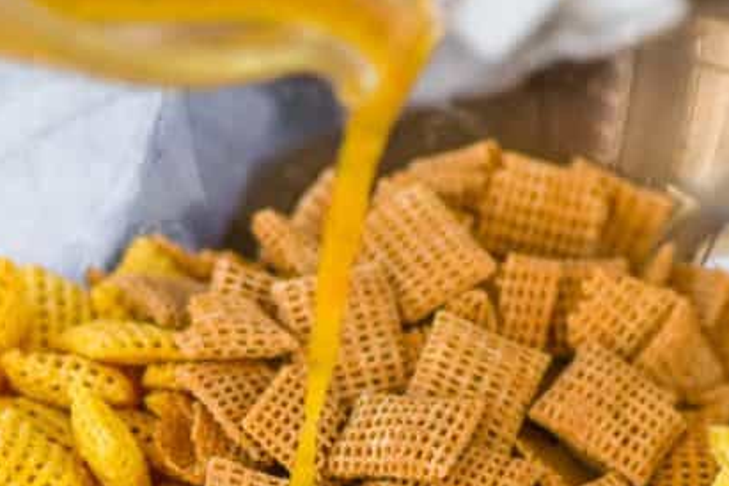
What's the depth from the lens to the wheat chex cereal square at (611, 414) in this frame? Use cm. 46.1 cm
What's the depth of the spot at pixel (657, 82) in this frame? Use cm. 49.9 cm
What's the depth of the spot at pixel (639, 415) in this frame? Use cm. 46.1 cm
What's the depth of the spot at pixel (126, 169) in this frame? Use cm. 49.4 cm
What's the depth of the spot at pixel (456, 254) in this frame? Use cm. 47.5 cm
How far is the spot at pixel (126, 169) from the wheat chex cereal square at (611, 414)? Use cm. 9.3 cm
